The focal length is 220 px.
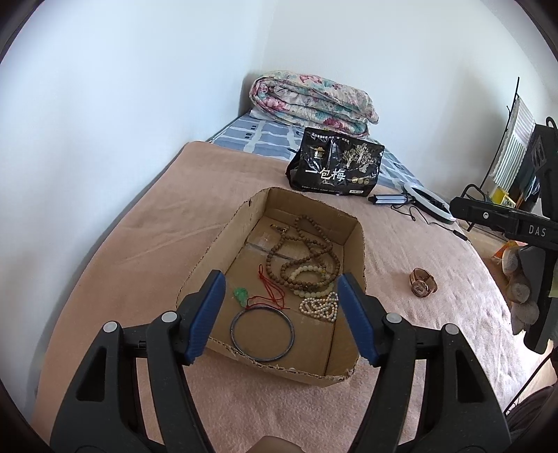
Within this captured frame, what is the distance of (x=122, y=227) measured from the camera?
0.277m

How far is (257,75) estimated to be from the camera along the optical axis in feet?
3.984

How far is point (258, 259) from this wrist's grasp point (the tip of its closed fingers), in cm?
17.4

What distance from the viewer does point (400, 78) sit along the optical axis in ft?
4.037

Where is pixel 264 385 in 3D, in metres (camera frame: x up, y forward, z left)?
(-0.168, 0.170, 0.016)

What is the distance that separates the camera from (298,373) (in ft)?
0.451

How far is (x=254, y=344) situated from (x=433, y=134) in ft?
6.918

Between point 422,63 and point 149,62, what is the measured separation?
1915 mm

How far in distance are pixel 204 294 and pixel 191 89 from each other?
1.824 ft

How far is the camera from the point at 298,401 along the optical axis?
0.161m

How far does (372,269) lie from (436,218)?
1.478 feet

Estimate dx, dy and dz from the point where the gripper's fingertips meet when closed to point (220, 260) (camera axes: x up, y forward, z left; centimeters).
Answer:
(-1.5, 11.8, 7.1)

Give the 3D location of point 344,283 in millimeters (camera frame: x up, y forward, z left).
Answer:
(-33, 104, -33)

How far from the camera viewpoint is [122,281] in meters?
0.214

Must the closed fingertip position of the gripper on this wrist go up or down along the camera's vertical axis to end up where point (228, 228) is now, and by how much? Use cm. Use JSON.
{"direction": "up", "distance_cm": 2.4}

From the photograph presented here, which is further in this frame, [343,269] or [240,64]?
[240,64]

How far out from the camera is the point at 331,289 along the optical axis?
0.281m

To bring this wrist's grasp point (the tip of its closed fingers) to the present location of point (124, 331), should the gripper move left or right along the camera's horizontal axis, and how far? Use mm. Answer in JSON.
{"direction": "left", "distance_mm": 64}

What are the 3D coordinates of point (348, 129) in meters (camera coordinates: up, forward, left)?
(0.521, 1.117, -0.394)

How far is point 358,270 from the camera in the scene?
0.260 metres

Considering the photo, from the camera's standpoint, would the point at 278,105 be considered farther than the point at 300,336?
Yes

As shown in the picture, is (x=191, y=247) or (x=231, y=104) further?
(x=231, y=104)

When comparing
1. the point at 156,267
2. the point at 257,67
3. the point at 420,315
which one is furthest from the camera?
the point at 257,67

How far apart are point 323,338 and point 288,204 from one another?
0.723ft

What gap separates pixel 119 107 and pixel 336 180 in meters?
0.481

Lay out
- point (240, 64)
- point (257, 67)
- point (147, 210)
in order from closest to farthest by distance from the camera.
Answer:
point (147, 210) → point (240, 64) → point (257, 67)

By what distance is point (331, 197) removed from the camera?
511 mm
